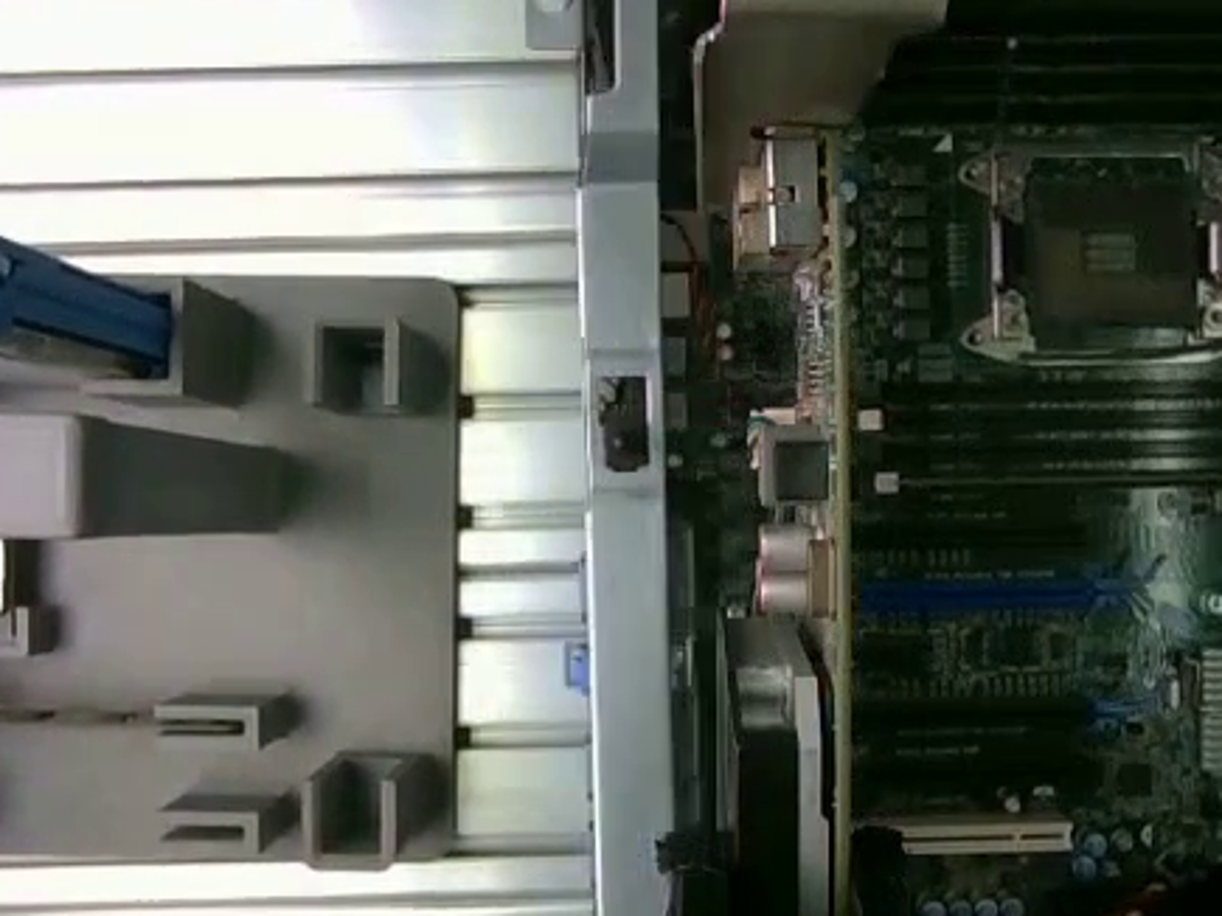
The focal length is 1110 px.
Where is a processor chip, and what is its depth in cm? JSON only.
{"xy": [1116, 257], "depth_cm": 37.7}
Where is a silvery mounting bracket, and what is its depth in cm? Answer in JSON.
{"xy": [818, 4], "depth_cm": 12.4}
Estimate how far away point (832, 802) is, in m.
0.140
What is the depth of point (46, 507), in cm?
25.2
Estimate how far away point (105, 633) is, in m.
0.393
